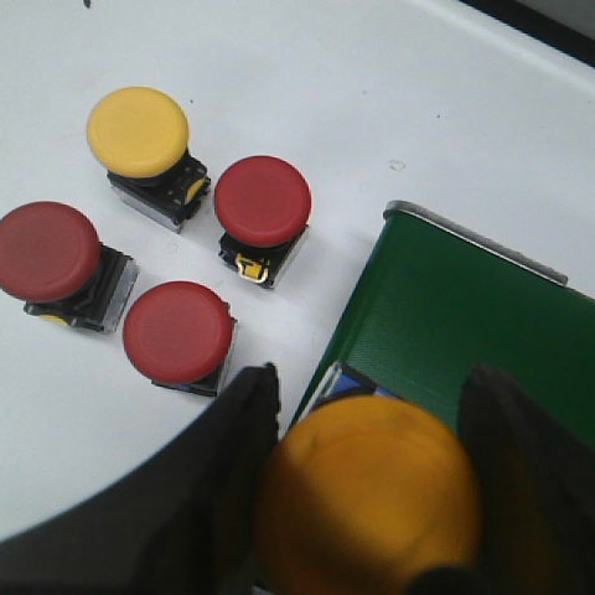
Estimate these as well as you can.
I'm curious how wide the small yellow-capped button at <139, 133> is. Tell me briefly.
I'd say 38 mm.
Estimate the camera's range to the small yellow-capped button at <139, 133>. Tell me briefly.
The depth is 239 mm.
